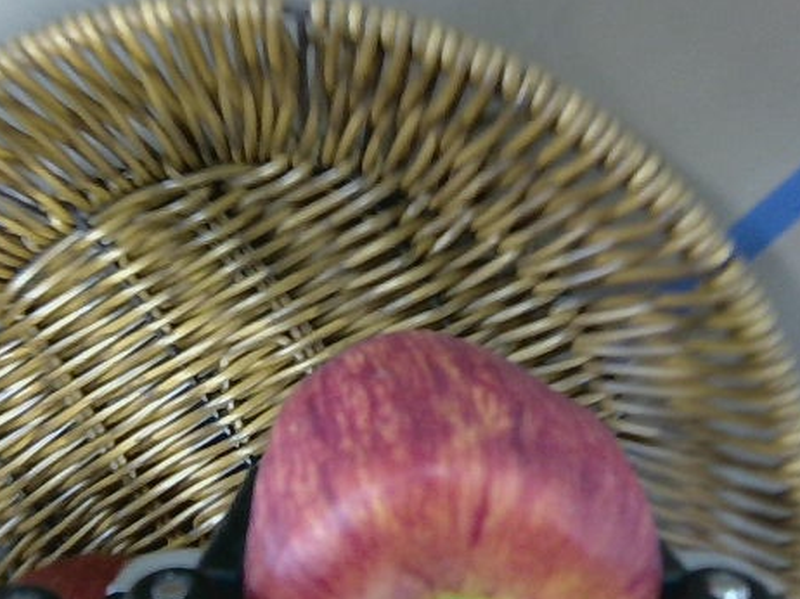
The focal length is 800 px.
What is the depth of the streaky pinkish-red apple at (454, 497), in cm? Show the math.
Physical size ~ 5.6 cm
Endpoints: (253, 497), (646, 497)
Apparent size = 646 - 253 = 393 px
Distance = focal length * physical size / apparent size = 800 * 5.6 / 393 = 11.4 cm
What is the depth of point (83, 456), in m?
0.212
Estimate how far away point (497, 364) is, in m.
0.126
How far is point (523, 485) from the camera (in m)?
0.105
